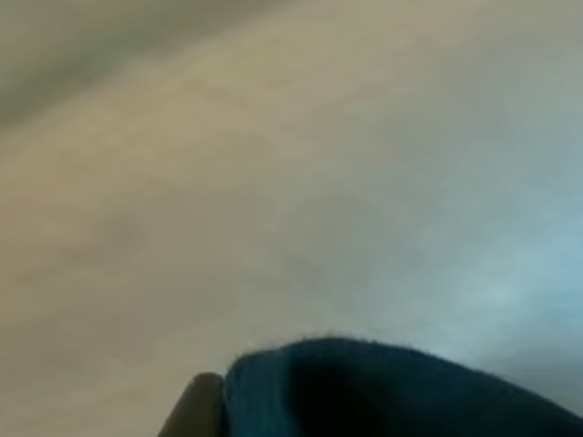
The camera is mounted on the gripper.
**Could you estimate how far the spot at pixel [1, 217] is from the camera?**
approx. 36.1 cm

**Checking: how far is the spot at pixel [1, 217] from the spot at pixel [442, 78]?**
approx. 21.3 cm

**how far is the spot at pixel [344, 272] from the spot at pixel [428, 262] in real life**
approx. 3.1 cm

